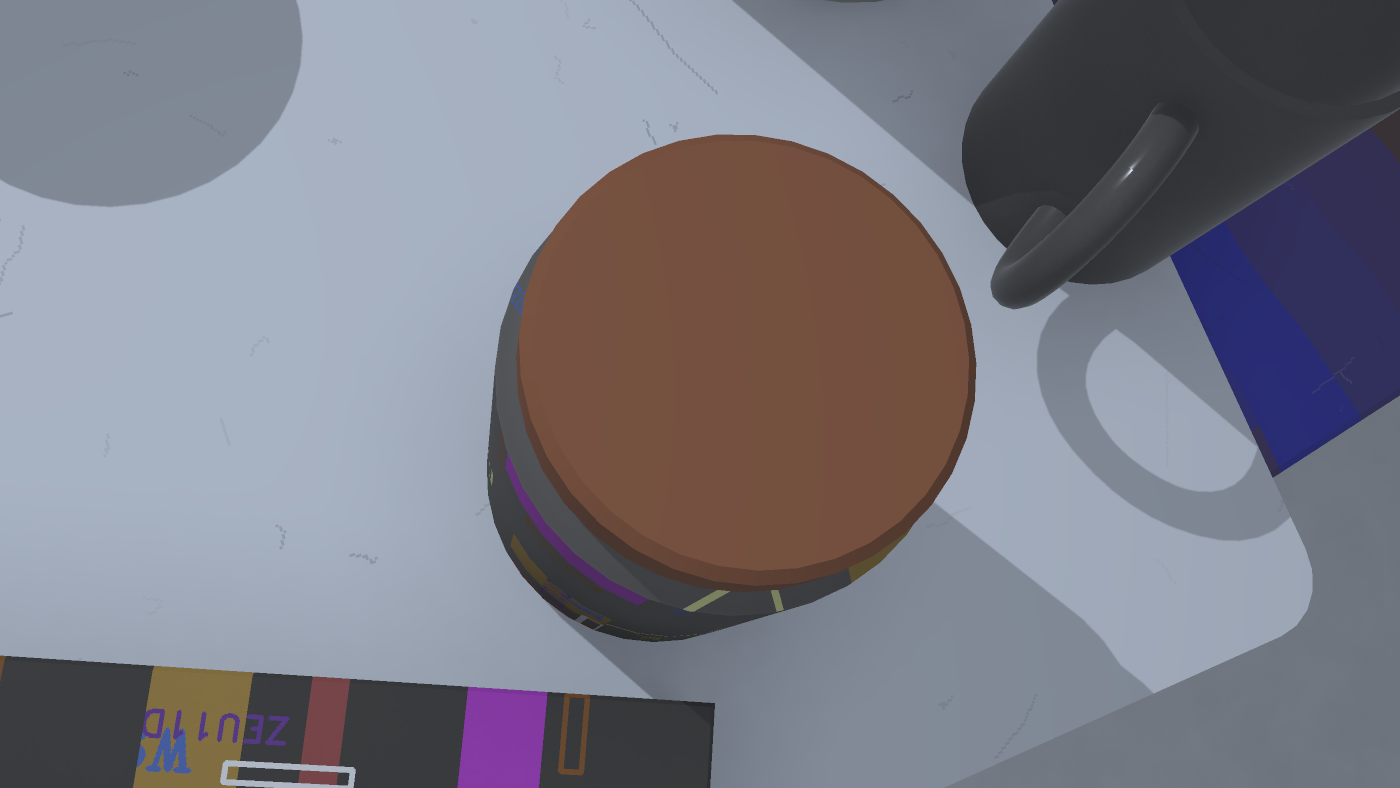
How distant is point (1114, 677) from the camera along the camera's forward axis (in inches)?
12.04

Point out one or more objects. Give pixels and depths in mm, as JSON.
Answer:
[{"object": "mug", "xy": [1180, 107], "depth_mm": 248}]

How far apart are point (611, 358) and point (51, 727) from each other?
132 mm

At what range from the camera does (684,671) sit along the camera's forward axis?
11.33 inches

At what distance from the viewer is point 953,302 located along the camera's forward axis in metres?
0.197

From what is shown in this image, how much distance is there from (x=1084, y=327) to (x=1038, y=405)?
0.085ft

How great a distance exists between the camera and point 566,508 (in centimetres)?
19.5

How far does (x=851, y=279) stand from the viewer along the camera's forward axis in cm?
19.5

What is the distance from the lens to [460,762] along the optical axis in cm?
24.0

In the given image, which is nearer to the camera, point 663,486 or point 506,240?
point 663,486

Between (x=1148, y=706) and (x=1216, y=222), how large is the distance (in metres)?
0.976

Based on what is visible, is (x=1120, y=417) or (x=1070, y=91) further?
(x=1120, y=417)

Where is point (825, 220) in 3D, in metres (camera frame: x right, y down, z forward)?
(0.020, -0.027, 0.197)

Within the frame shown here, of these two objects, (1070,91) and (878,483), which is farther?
(1070,91)

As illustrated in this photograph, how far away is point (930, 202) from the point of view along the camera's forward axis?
32.8 centimetres

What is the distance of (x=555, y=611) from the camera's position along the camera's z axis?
28.6 centimetres

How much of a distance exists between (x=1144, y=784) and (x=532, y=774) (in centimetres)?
104.3

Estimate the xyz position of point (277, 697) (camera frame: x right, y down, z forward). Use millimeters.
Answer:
(-80, 57, 237)
